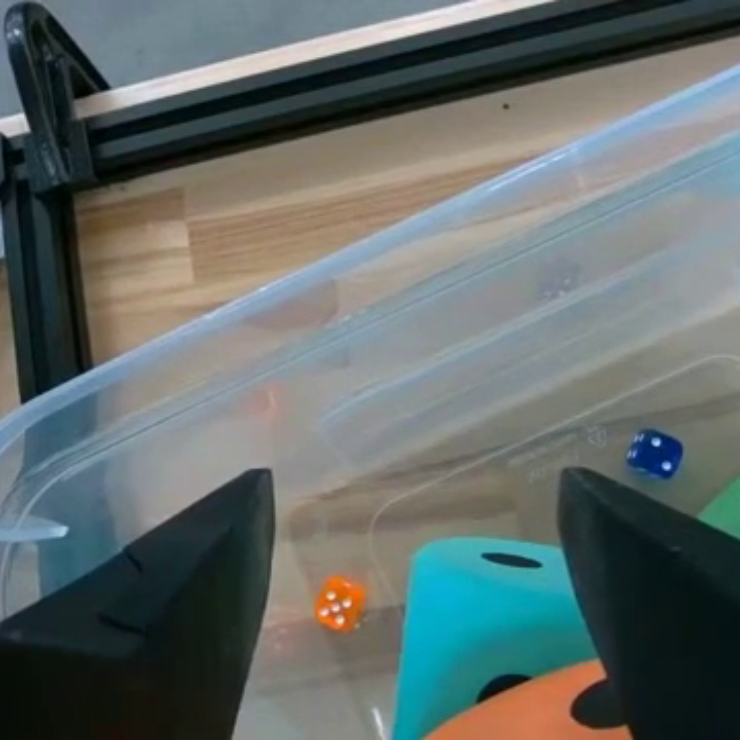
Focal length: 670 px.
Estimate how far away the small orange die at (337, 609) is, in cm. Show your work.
True span ≈ 1.9 cm
Opposite edges: (328, 628), (352, 580)
Apparent span = sqrt((352 - 328)^2 + (628 - 580)^2) = 54 px
Depth = focal length * true span / apparent span = 670 * 1.9 / 54 = 23.6 cm
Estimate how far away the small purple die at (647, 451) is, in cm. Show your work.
True span ≈ 1.7 cm
Opposite edges: (629, 445), (678, 461)
Apparent span = sqrt((678 - 629)^2 + (461 - 445)^2) = 52 px
Depth = focal length * true span / apparent span = 670 * 1.7 / 52 = 21.9 cm
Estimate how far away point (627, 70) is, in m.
0.257
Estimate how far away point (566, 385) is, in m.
0.244
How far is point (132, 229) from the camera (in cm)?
27.3
